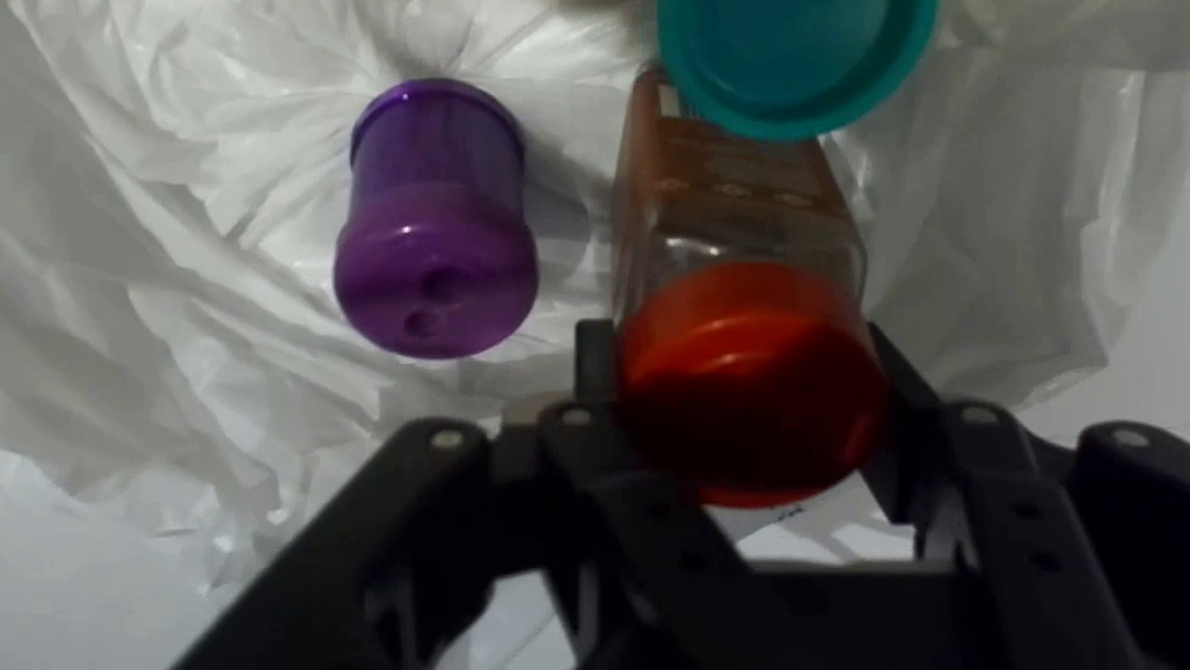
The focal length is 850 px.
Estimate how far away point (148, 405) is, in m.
0.218
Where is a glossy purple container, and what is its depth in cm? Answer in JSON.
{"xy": [438, 262], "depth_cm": 18.3}
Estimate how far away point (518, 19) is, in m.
0.212
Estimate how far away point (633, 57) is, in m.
0.217
